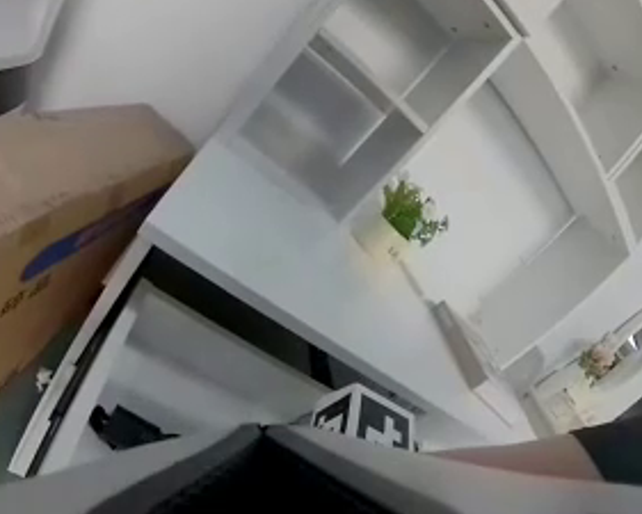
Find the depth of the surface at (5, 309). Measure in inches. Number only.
12.4
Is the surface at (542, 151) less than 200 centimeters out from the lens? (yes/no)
yes
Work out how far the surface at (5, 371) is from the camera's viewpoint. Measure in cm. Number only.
48.9
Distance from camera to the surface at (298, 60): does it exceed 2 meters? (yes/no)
no
